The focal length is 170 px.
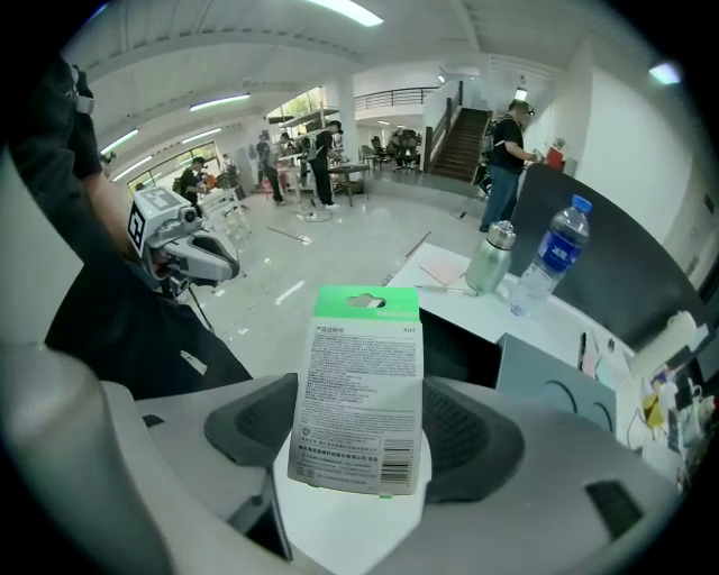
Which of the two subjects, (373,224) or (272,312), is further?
(373,224)

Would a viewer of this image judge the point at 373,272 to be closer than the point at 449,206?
Yes

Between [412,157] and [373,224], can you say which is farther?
[412,157]

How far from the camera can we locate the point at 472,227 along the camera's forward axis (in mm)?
2118

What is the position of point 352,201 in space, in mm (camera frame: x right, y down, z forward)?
(-143, -1622, 2852)

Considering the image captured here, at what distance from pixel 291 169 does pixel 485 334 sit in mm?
3999

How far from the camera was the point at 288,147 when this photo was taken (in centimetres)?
285.2

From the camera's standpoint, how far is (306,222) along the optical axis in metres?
2.336

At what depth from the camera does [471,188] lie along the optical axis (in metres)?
2.742

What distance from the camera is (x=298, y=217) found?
251.9 centimetres

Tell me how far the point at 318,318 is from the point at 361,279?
1.360m

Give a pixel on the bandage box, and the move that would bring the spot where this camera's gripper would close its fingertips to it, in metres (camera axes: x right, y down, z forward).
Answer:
[361,388], offset (0.008, -0.002, -0.024)

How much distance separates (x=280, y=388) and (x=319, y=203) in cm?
329.3

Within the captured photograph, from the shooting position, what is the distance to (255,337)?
1.080 meters

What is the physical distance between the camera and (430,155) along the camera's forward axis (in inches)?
128.04

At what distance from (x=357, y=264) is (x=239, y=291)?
3.813ft

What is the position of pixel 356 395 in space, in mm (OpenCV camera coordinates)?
(-2, 55, 80)

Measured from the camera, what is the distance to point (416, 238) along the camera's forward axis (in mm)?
1897
